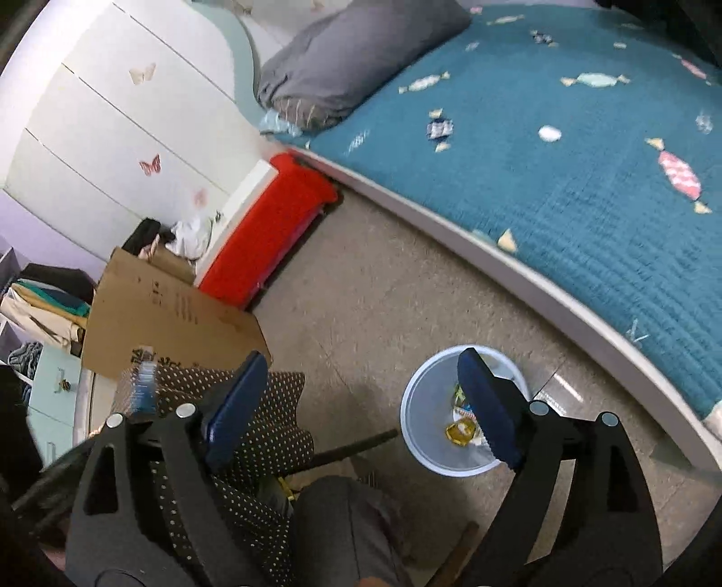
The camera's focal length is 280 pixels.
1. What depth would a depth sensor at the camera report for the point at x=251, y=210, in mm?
about 1168 mm
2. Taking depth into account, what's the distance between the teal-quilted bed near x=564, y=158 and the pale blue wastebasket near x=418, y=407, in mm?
about 546 mm
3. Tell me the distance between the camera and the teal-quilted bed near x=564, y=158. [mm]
about 325 mm
